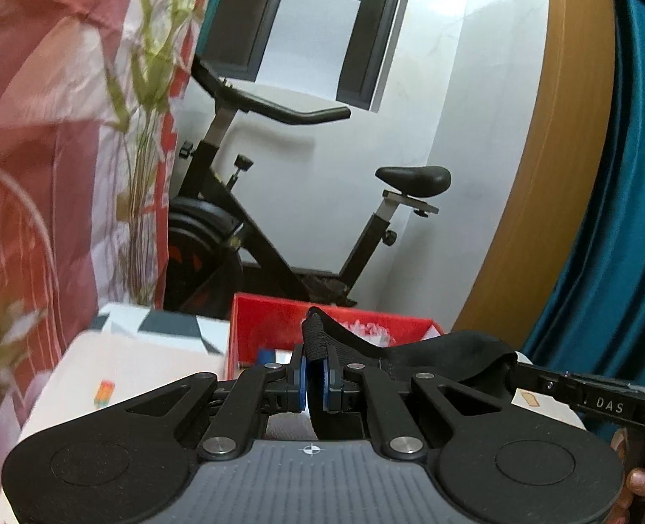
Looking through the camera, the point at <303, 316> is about 0.406 metres away.
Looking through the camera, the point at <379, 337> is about 0.445 metres away.
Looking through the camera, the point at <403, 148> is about 1.174 metres away.
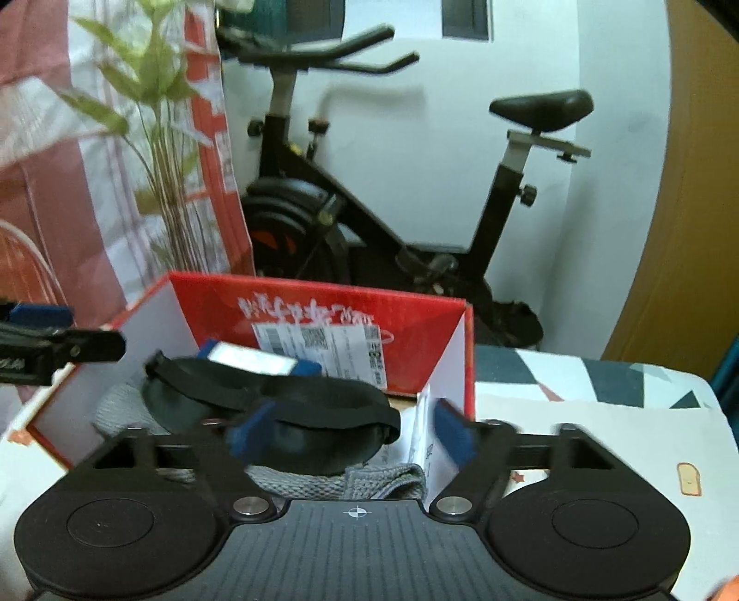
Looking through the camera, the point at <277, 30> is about 0.897 metres away.
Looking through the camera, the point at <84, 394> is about 0.220 metres away.
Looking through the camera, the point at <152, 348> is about 0.302 metres away.
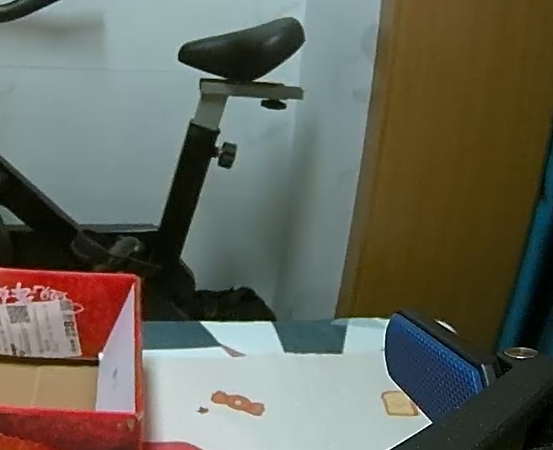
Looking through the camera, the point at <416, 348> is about 0.128 metres away.
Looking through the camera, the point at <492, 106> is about 0.900 metres away.
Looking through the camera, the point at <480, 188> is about 0.956 metres away.
